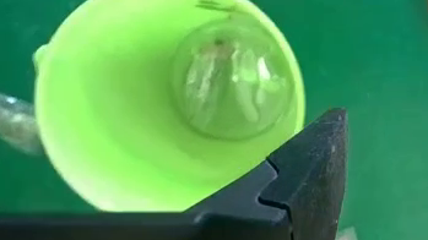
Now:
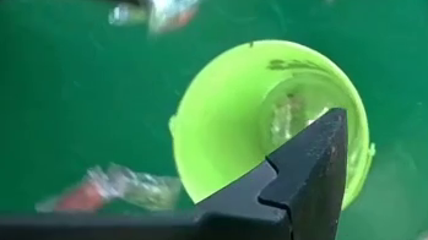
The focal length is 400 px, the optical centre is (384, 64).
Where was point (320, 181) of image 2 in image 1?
on the gripper
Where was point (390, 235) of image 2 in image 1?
hidden
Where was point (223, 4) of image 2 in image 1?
out of view
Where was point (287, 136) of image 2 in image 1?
[205, 96]
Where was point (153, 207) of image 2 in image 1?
[14, 139]
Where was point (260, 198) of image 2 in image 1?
on the gripper
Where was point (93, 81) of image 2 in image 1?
out of view
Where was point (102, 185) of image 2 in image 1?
out of view
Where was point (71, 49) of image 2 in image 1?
out of view
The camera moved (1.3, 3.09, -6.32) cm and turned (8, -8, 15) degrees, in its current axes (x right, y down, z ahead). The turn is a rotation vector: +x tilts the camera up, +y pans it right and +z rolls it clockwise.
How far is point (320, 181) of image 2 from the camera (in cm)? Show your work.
Match in image 1: it moves with the camera, so can't triangulate
Depth ≈ 7.6 cm
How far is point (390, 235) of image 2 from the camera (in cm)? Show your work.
Match in image 1: hidden, so can't triangulate
Depth ≈ 39.6 cm
